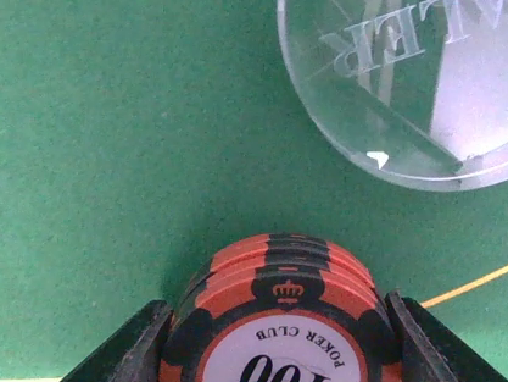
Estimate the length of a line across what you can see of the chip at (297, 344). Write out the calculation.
Physical size ≈ 3.7 cm
Opposite edges: (166, 344), (397, 344)
Apparent size = 397 - 166 = 231 px
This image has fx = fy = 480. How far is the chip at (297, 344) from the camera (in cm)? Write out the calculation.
Distance from the camera = focal length × physical size / apparent size = 480 × 3.7 / 231 = 7.7 cm
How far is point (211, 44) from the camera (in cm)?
7.7
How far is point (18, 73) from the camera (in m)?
0.076
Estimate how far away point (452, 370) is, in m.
0.065
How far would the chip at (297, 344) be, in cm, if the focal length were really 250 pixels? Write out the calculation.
Distance from the camera = focal length × physical size / apparent size = 250 × 3.7 / 231 = 4.0 cm
